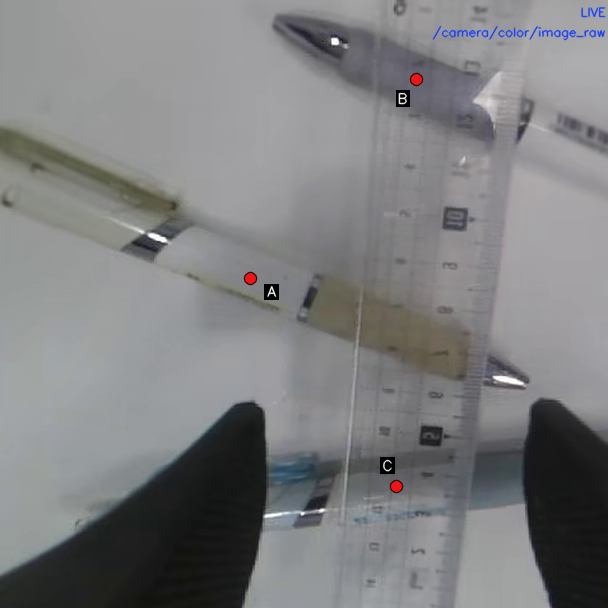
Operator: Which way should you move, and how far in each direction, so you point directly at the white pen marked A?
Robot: 3.1 centimetres to the left, 2.6 centimetres up.
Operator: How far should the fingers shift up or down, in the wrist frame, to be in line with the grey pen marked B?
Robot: 6.5 centimetres up.
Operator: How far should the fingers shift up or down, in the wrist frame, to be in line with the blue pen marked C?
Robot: 2.4 centimetres down.
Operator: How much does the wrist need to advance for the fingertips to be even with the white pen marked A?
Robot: ~2.3 centimetres.
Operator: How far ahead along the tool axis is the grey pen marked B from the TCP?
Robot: ~2.9 centimetres.
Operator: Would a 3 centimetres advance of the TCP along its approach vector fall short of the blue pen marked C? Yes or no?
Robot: No.
